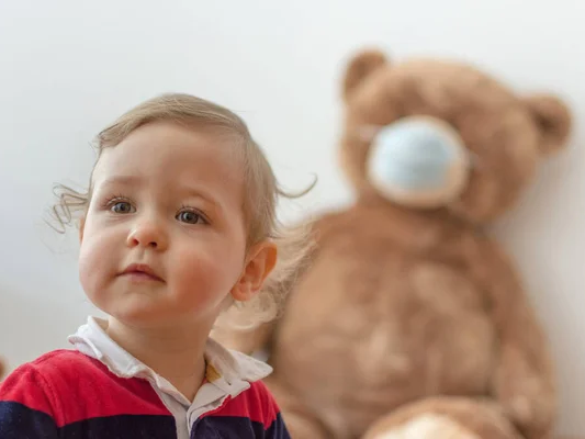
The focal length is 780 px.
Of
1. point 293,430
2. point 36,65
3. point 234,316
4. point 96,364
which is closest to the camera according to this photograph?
point 96,364

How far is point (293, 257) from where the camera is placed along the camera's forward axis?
0.91 metres

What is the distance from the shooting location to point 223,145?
676 millimetres

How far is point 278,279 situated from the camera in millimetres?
897

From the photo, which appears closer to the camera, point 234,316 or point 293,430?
point 234,316

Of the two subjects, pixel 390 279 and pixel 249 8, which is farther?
pixel 249 8

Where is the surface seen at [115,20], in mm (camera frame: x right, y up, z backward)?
(-340, 383, -1508)

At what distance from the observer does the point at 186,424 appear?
0.64 metres

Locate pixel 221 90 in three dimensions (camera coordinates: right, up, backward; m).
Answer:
(-0.14, 0.26, -1.58)

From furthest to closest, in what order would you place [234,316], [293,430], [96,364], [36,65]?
[36,65] > [293,430] > [234,316] > [96,364]

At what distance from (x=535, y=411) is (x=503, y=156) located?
17.2 inches

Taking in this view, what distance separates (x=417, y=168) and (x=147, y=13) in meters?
0.63

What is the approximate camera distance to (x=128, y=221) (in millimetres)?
621

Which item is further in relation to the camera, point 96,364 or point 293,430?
point 293,430

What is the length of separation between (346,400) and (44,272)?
58 cm

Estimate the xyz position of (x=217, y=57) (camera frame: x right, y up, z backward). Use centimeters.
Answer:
(-15, 33, -158)

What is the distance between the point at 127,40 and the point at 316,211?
1.63 feet

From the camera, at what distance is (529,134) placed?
141cm

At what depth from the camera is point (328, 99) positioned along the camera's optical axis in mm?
1604

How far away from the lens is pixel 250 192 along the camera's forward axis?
0.71 m

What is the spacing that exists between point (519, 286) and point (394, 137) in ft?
1.14

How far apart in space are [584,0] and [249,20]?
0.66m

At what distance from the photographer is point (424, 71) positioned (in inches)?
54.9
